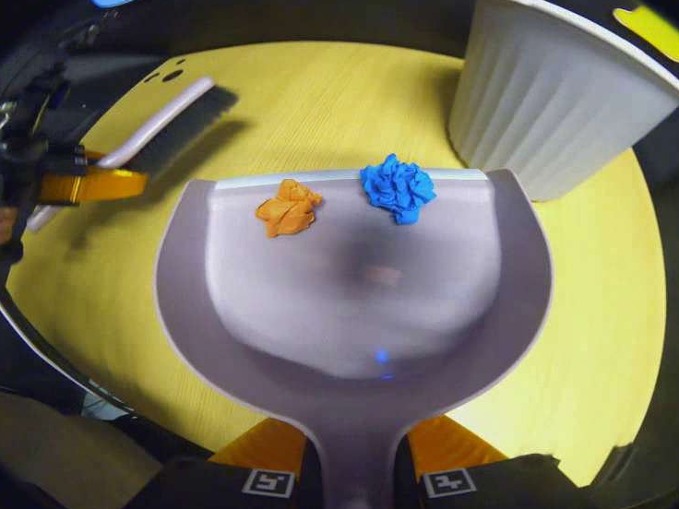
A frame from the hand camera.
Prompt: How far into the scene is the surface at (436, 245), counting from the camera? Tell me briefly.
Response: The depth of the surface at (436, 245) is 16.6 cm.

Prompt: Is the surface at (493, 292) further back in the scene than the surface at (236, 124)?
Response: No.

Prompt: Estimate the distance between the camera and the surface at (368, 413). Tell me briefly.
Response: The surface at (368, 413) is at a depth of 11.1 cm.

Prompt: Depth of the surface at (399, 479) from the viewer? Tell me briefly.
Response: The surface at (399, 479) sits 6.5 cm from the camera.

